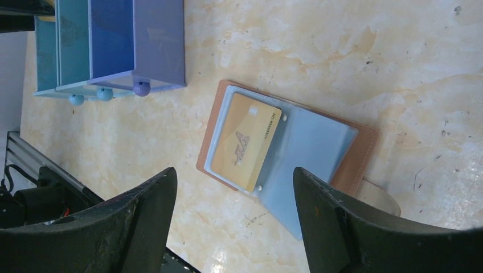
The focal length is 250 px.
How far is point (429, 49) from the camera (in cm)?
17.4
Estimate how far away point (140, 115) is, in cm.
34.1
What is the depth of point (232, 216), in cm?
26.6
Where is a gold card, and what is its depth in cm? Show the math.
Pixel: (252, 119)
Edge pixels: (229, 179), (258, 101)
Apparent span = √((258 - 229)² + (179 - 101)²) = 83 px
Real span ≈ 8.4 cm
Depth = focal length × real span / apparent span = 250 × 8.4 / 83 = 25.3 cm
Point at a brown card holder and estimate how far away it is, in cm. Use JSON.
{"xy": [349, 173], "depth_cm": 20.3}
